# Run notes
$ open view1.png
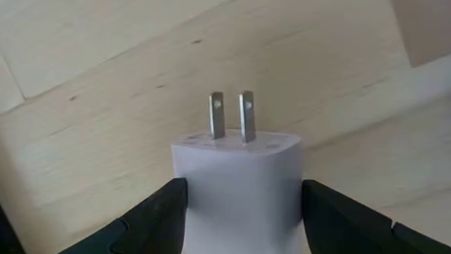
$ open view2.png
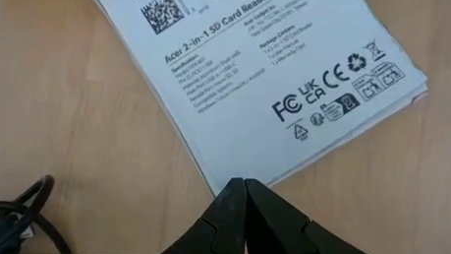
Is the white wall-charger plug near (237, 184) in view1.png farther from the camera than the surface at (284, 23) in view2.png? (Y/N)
N

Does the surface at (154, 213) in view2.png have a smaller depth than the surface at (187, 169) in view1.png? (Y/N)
N

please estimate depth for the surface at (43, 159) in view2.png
130 mm

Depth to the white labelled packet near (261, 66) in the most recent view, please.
124 mm

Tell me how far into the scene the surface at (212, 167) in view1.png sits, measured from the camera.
101 mm

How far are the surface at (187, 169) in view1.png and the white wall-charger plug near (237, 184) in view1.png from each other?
19 mm

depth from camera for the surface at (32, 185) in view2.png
124 mm

